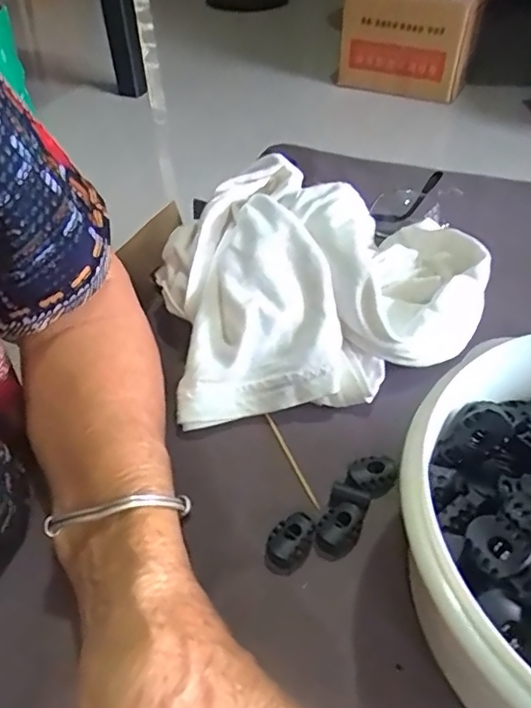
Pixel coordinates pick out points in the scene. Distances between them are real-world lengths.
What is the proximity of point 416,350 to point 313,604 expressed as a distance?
0.137 meters

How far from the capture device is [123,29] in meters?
1.777

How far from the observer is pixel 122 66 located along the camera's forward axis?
188.7 centimetres

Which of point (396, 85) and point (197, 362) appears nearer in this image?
point (197, 362)

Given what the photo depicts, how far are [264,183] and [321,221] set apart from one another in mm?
59

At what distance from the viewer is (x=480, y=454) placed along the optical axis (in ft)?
0.713

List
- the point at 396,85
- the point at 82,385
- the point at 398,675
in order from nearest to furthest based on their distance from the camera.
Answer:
the point at 398,675, the point at 82,385, the point at 396,85

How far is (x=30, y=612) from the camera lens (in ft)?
0.754

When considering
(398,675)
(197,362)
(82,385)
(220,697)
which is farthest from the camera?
(197,362)

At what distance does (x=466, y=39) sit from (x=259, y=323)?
78.48 inches

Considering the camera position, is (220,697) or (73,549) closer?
(220,697)

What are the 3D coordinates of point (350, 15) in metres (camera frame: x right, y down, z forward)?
(0.311, -1.242, 2.043)

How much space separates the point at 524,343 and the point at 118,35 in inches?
76.78

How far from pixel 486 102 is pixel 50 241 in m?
1.680

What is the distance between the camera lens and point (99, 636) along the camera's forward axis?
173 mm

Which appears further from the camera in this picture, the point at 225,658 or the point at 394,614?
the point at 394,614

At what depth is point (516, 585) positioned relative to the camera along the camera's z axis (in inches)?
6.42

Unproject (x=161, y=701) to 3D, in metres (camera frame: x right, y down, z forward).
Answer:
(-0.028, 0.093, 0.149)

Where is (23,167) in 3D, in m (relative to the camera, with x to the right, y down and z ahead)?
(-0.097, -0.075, 0.224)

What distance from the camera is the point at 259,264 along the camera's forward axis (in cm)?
30.2

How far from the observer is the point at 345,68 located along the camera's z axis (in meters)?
2.045

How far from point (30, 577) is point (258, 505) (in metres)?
0.103

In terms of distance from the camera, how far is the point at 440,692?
20.2 cm
